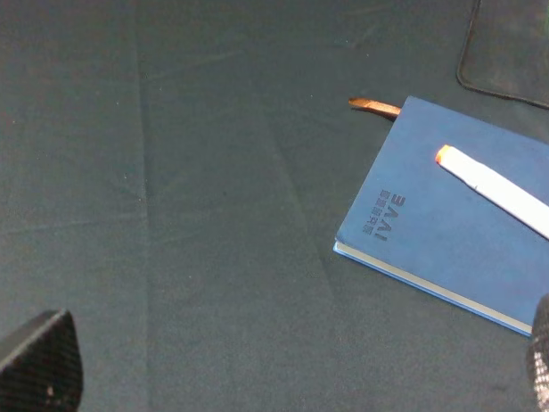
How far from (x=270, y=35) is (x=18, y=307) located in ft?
1.04

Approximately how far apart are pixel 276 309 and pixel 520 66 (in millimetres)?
315

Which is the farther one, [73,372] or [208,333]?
[208,333]

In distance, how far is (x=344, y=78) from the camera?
480 millimetres

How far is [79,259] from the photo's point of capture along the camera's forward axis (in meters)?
0.39

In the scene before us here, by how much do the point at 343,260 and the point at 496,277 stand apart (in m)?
0.10

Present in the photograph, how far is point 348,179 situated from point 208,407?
0.641 ft

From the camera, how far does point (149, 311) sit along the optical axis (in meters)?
0.37

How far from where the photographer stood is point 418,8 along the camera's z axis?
0.53m

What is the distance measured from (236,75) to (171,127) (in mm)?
79

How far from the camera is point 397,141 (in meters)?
0.42

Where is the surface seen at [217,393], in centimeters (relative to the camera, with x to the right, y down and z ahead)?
(-3.6, 11.7, 34.0)

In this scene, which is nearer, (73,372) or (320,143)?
(73,372)

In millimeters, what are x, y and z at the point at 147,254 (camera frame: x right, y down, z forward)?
(-91, 35, 391)

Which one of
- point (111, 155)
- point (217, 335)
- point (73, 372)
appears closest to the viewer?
point (73, 372)

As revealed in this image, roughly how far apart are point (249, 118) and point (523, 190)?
0.727 feet

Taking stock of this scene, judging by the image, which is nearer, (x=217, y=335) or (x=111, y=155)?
(x=217, y=335)

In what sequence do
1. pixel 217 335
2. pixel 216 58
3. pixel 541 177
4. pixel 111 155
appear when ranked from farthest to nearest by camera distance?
1. pixel 216 58
2. pixel 111 155
3. pixel 541 177
4. pixel 217 335

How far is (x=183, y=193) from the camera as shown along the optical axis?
0.42 meters

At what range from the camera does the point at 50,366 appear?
98 mm

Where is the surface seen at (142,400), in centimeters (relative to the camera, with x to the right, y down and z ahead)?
(-8.2, 12.0, 33.7)

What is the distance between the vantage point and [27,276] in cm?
38.3

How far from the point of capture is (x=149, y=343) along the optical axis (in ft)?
1.17
